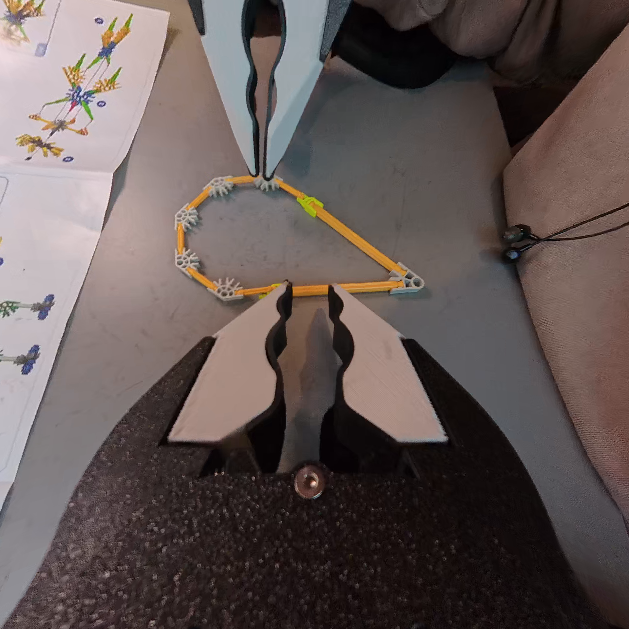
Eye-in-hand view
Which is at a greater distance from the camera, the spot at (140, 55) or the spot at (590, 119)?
The spot at (140, 55).

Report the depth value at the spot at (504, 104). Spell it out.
Two hundred eighty-seven millimetres.

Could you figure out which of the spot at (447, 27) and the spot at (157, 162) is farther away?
The spot at (447, 27).

